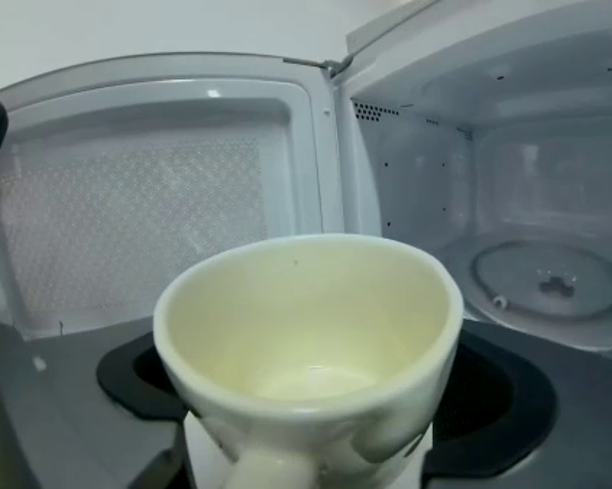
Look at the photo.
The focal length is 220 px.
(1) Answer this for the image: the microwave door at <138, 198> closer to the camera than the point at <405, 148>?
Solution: Yep
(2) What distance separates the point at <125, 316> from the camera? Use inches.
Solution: Approximately 5.5 inches.
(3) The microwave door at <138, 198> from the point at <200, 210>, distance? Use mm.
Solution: Somewhere around 43 millimeters.
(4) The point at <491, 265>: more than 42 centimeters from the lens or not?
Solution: Nope
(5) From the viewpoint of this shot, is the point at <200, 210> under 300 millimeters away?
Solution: Yep
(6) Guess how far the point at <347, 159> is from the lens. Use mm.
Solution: About 164 millimeters from the camera.
